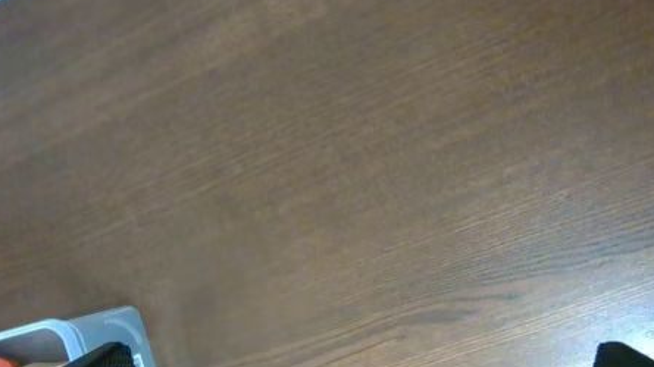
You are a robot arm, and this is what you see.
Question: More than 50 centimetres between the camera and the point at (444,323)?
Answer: No

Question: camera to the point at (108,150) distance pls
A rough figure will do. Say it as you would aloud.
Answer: Forty-five centimetres

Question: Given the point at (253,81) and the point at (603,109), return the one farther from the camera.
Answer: The point at (253,81)

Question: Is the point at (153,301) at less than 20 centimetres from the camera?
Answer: No

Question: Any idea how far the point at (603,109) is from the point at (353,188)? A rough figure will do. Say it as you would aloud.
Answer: Twenty-one centimetres

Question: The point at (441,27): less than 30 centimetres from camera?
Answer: No

